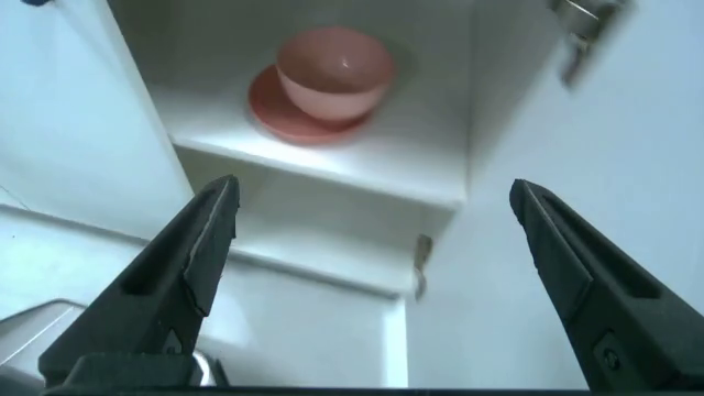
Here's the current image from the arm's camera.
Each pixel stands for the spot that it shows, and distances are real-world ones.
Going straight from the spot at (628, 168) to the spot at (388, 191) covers 27.2 centimetres.
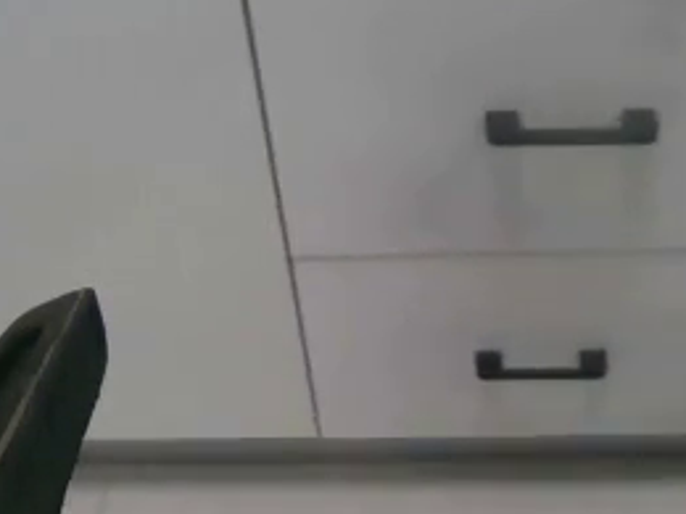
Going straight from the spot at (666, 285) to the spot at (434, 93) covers 23.2 centimetres.
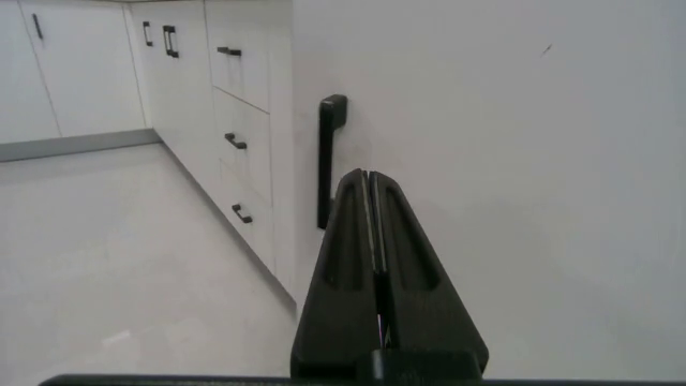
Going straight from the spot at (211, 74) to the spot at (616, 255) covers 104.8 centimetres.
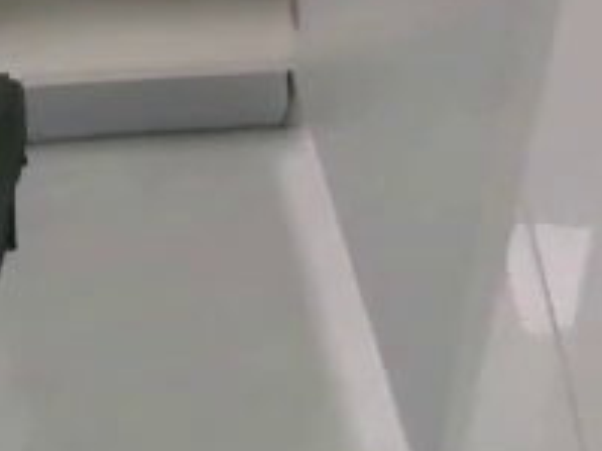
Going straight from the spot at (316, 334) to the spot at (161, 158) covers 22.7 centimetres.
